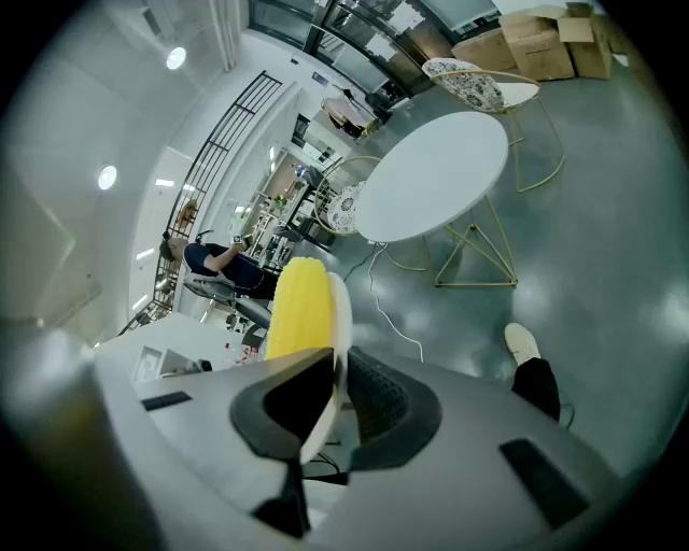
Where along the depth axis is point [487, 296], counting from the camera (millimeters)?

621

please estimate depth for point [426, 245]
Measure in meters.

1.026

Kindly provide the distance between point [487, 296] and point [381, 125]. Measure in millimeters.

4384

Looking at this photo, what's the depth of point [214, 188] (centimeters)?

332.9

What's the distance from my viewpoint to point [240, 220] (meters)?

4.408

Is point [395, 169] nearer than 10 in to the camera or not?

no

